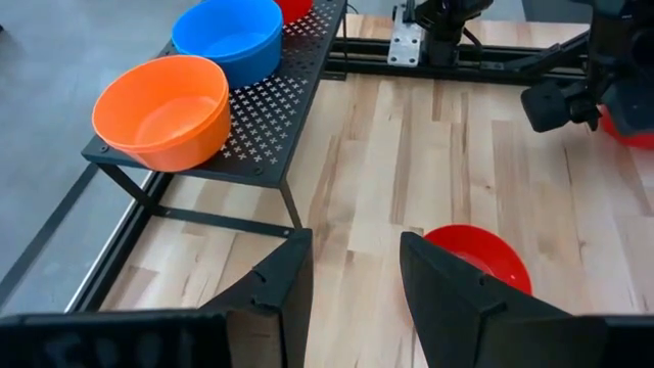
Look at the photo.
Operator: Sideways, where's the blue mini bowl at x=228, y=30 compared to the fingertips?
Robot: left: 135mm
Operator: What 3D move, in the hand's own frame, puts the fingertips on the orange mini bowl at x=161, y=119?
Robot: left: 182mm, then up: 6mm, then forward: 242mm
Operator: How much up-down offset separates the blue mini bowl at x=228, y=30 from the TCP's approach line in the tool frame?
Robot: up: 98mm
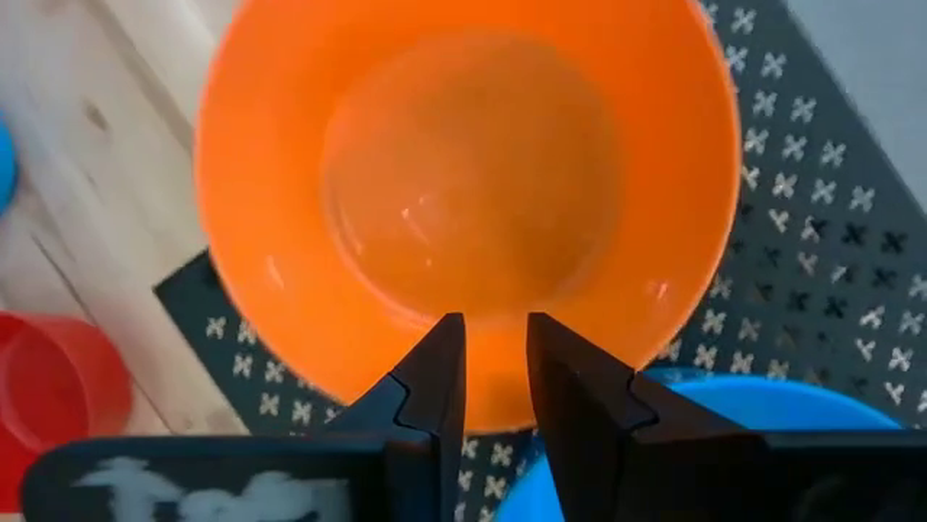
Operator: Sideways, where's the blue bowl at x=793, y=400 compared to the fingertips?
Robot: right: 61mm
Operator: What 3D move, in the hand's own frame, puts the fingertips on the red bowl at x=65, y=384?
Robot: left: 270mm, then down: 128mm, then forward: 161mm
Operator: How much up-down offset separates the blue bowl at x=793, y=400 from the TCP's approach line in the tool frame?
Robot: down: 8mm
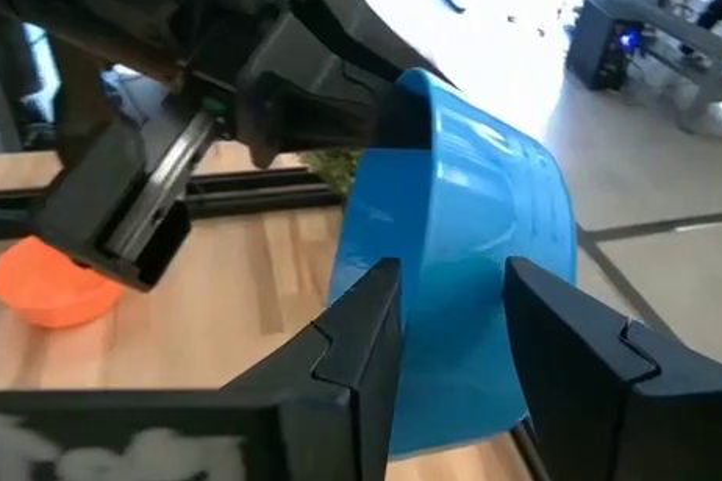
Operator: What 3D move, in the hand's own frame, puts the fingertips on the blue bowl at x=458, y=206?
Robot: left: 2mm, then up: 17mm, then forward: 5mm
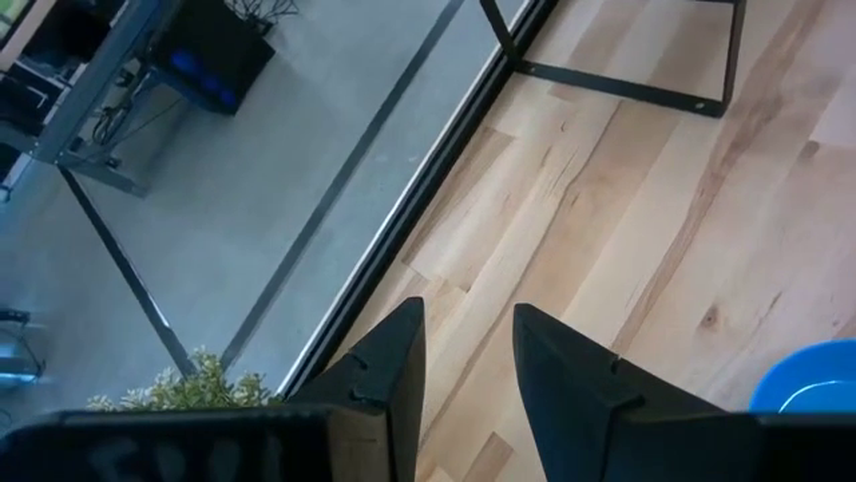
Operator: What 3D move, in the hand's own frame, puts the fingertips on the blue bowl at x=809, y=383?
Robot: right: 218mm, then down: 112mm, then forward: 120mm
